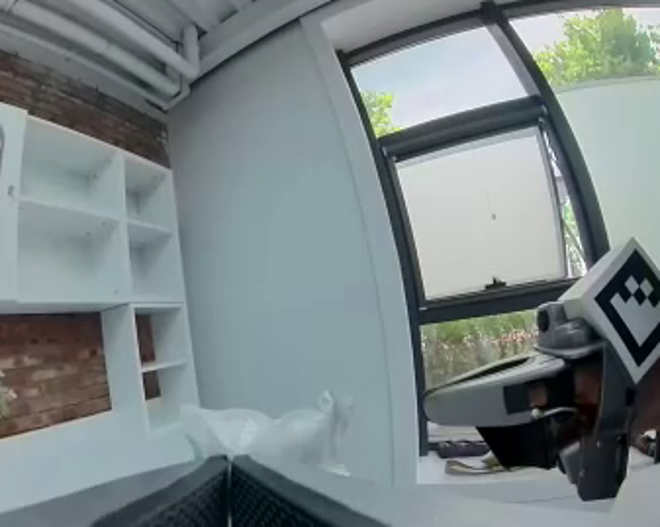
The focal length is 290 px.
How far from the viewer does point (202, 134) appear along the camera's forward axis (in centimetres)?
170.7

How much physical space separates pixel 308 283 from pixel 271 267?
0.207 meters

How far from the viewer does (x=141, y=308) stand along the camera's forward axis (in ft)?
3.193

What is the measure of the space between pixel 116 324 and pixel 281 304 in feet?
2.449

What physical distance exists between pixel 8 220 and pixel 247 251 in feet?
3.513

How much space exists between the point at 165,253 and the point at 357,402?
3.605 ft

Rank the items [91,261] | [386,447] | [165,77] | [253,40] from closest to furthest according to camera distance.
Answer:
[91,261] → [386,447] → [165,77] → [253,40]

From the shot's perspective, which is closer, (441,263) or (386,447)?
(386,447)

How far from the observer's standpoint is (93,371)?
2.983 feet

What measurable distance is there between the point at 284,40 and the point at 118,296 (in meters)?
1.762

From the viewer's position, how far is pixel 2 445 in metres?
0.438

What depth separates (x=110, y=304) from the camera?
2.813 ft

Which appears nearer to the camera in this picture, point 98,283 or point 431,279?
point 98,283

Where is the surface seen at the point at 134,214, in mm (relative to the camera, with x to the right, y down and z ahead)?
(-964, -287, 1284)

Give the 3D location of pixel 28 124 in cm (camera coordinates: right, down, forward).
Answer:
(-96.5, -55.2, 64.4)

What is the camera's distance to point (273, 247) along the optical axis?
1.441 m

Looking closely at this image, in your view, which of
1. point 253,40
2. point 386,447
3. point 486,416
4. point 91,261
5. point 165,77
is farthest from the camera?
point 253,40

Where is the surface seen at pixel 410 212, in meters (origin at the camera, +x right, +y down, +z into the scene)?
(0.410, -0.258, 1.590)

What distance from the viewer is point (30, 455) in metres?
0.486

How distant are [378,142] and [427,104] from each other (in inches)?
13.94

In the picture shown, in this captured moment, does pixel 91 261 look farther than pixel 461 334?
No

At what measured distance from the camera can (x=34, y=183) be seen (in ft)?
2.578

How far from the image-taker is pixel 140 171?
3.846 feet
